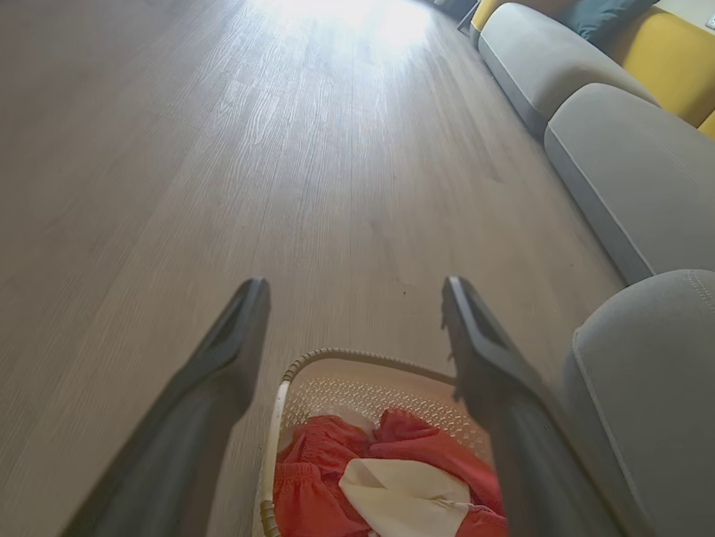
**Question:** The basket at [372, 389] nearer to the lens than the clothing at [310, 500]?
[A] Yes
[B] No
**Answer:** [B]

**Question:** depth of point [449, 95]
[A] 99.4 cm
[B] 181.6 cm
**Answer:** [B]

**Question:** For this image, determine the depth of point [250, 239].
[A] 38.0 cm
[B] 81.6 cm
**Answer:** [B]

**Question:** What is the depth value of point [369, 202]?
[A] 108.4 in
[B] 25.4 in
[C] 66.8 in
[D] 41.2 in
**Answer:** [D]

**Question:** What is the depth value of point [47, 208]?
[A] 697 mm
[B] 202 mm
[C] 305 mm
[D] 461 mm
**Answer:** [A]

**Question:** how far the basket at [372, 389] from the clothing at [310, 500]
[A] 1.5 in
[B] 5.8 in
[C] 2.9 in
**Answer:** [B]

